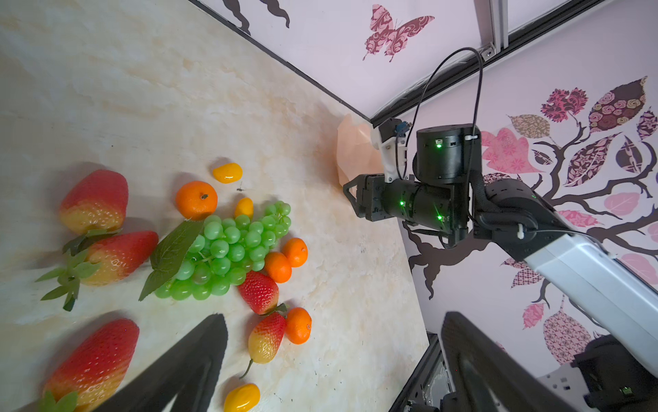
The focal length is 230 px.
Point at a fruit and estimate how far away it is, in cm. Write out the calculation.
Position in the image: (92, 208)
Edge pixels: (90, 173), (96, 228)
Apparent size = sqrt((96 - 90)**2 + (228 - 173)**2) = 55 px
Physical size ~ 4.7 cm
Depth = focal length * physical size / apparent size = 230 * 4.7 / 55 = 19.7 cm
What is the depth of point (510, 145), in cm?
67.4
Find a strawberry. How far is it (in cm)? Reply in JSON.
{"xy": [259, 289], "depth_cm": 28.5}
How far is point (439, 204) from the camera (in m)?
0.285
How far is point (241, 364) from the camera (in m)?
0.270
